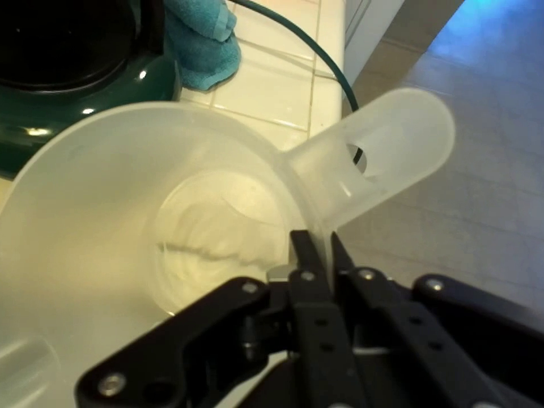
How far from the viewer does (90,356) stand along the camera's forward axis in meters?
0.188

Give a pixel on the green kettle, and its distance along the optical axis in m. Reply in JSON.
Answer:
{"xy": [27, 113], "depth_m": 0.292}

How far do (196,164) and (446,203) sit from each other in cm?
171.8

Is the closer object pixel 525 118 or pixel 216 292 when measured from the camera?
pixel 216 292

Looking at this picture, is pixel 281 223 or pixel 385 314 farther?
pixel 281 223

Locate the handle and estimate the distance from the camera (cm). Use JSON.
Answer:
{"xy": [401, 130], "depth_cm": 15.5}

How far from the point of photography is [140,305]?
207mm

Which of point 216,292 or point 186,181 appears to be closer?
point 216,292

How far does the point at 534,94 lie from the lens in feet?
7.529

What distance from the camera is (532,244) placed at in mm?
1767

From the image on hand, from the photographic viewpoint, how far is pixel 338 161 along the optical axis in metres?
0.164

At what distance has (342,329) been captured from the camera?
9.6 centimetres

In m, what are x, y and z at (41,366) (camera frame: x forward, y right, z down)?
(0.173, -0.100, 0.071)

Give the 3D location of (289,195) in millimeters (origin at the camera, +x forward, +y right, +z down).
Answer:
(174, 7, -3)

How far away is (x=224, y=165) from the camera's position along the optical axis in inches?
7.49

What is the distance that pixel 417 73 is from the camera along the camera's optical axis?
6.939 feet

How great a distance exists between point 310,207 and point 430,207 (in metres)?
1.664

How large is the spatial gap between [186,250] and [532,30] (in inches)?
120.86

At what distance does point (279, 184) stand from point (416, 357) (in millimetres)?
101
